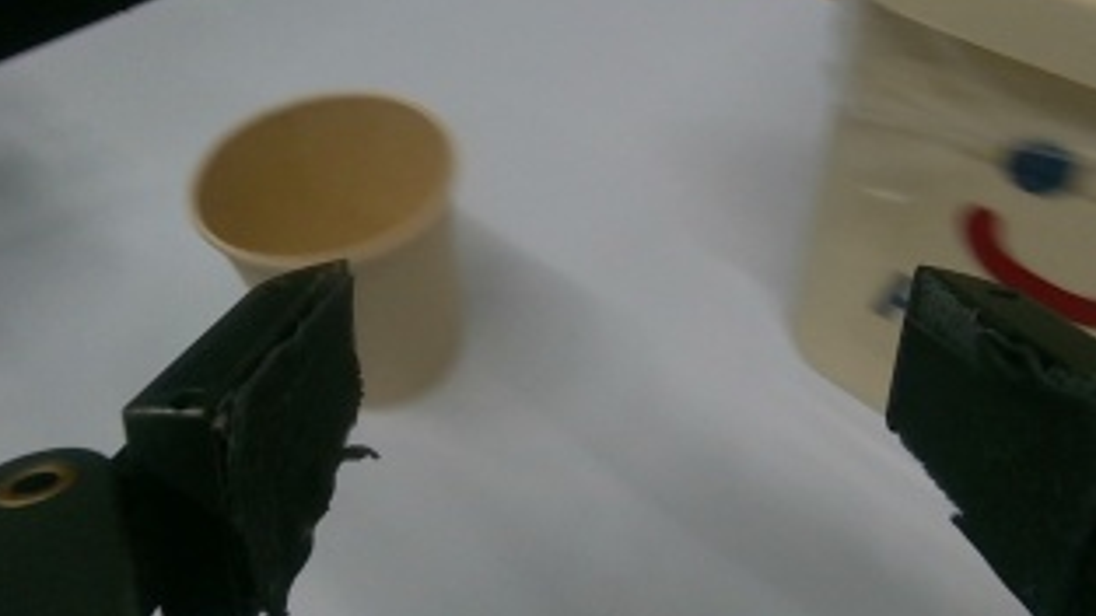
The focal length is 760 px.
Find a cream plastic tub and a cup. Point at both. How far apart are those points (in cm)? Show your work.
Cream plastic tub: pixel (1062, 134), depth ≈ 15.3 cm
Cup: pixel (323, 180), depth ≈ 24.2 cm
Difference in the image plane ≈ 17.6 cm
Depth difference = 24.2 − 15.3 = 8.9 cm
Distance = √(difference in the image plane² + depth difference²) = √(17.6² + 8.9²) = 19.7 cm
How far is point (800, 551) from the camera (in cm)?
21.4
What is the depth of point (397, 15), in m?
0.421
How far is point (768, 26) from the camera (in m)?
0.394
